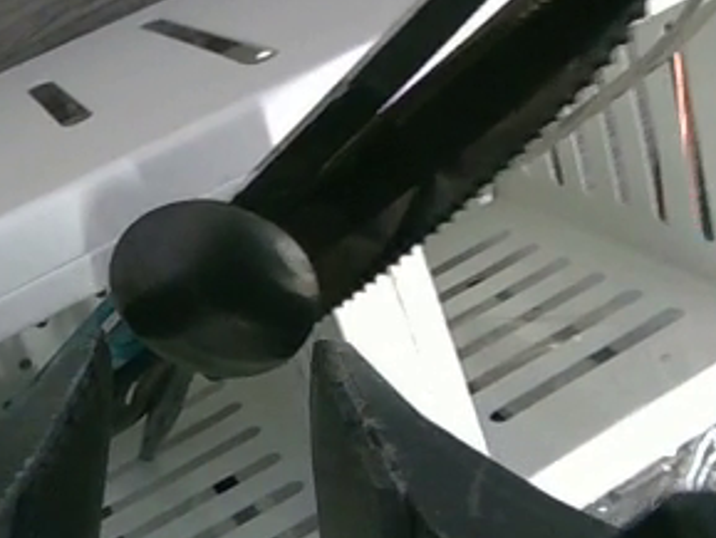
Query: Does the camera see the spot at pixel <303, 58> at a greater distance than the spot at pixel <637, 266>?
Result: No
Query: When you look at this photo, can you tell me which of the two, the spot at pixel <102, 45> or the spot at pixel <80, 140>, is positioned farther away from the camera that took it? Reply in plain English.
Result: Of the spot at pixel <102, 45> and the spot at pixel <80, 140>, the more remote from the camera is the spot at pixel <102, 45>.
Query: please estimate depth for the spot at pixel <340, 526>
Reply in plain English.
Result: Looking through the camera, the spot at pixel <340, 526> is about 11.4 centimetres away.
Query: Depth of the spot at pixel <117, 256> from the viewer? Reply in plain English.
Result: From where the picture was taken, the spot at pixel <117, 256> is about 13.1 centimetres away.
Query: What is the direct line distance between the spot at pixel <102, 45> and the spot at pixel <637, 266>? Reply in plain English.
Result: The spot at pixel <102, 45> and the spot at pixel <637, 266> sit about 13.6 centimetres from each other.
